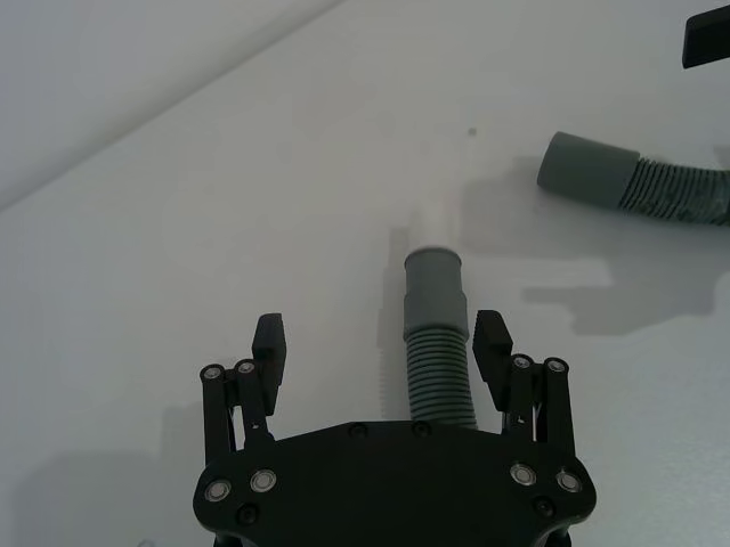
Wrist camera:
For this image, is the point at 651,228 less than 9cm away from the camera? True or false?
false
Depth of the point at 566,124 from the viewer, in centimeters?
26.9cm
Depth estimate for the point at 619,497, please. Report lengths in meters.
0.161m
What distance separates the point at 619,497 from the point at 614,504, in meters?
0.003m
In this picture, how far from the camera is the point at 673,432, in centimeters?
17.3cm
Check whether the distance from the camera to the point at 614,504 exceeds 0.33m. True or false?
false
